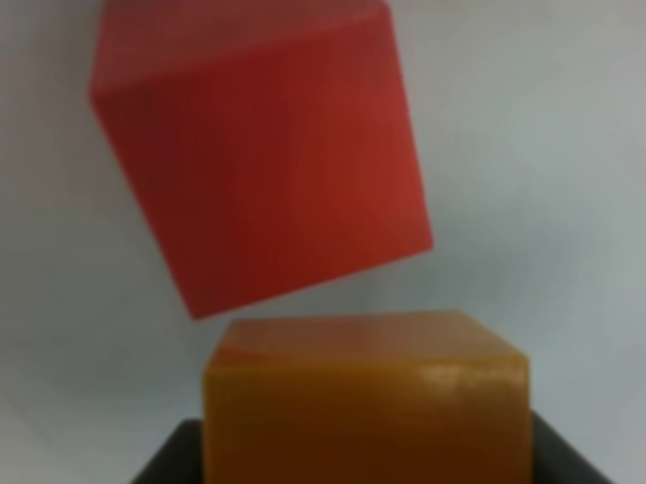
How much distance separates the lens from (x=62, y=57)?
137 millimetres

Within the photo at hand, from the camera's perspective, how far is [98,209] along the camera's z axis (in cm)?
15.5

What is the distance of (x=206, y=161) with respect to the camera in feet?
0.359

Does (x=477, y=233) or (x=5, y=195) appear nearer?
(x=5, y=195)

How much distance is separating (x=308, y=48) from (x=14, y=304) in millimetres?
95

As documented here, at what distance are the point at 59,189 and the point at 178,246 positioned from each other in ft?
0.153

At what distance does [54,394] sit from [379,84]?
0.115 m

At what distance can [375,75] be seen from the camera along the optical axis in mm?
108

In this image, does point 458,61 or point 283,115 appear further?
point 458,61

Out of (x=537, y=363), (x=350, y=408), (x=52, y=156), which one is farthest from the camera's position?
(x=537, y=363)

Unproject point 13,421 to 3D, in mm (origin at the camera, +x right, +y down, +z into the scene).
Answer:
(-72, 42, 183)

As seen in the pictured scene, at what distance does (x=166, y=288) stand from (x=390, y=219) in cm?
6.7

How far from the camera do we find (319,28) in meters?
0.103

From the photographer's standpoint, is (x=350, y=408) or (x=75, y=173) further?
(x=75, y=173)

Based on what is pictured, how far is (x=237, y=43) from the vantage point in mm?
104

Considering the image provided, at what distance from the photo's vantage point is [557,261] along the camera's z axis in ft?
0.604

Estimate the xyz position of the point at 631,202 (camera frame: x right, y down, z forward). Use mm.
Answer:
(69, -9, 178)

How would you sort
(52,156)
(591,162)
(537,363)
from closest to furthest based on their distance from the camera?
(52,156) < (591,162) < (537,363)

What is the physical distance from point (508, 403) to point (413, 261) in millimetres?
73

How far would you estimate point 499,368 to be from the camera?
0.344ft

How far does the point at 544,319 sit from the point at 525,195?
39 mm

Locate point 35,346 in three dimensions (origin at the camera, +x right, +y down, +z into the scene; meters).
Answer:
(-0.063, 0.023, 0.172)

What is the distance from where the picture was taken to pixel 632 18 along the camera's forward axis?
15.2 cm
